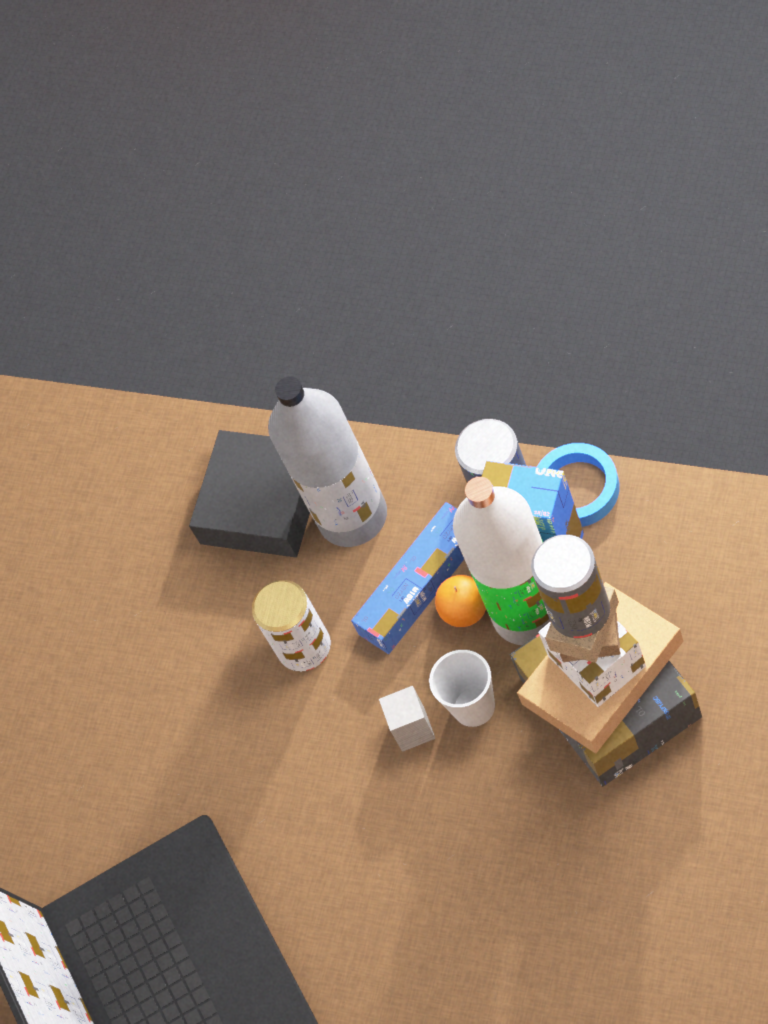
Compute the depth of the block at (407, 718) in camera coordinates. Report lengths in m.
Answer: 2.95
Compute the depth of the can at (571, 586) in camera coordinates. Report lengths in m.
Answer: 2.65
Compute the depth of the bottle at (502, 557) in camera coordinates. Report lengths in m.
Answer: 2.83
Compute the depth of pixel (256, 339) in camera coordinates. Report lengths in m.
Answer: 4.39
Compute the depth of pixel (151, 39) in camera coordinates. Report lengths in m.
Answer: 4.74
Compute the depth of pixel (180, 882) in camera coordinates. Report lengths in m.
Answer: 2.97
